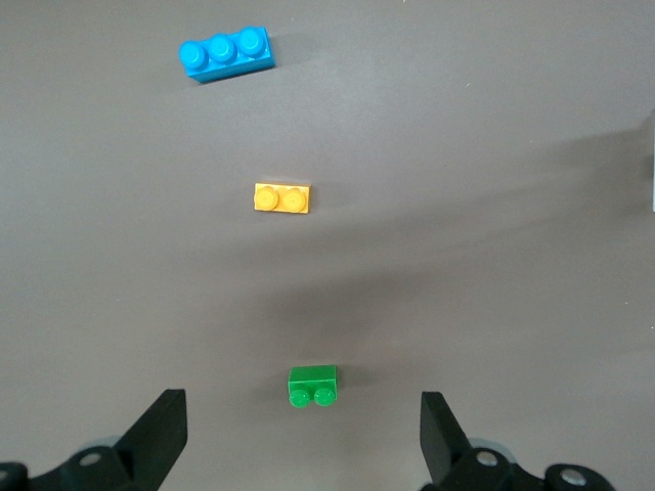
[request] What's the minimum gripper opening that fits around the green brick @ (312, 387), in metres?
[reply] ~0.064 metres
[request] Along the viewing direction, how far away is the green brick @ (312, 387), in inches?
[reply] ~20.3 inches
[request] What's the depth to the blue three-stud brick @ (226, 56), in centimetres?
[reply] ~41.1 centimetres
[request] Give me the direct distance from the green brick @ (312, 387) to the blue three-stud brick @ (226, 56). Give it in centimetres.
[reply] ~40.3 centimetres
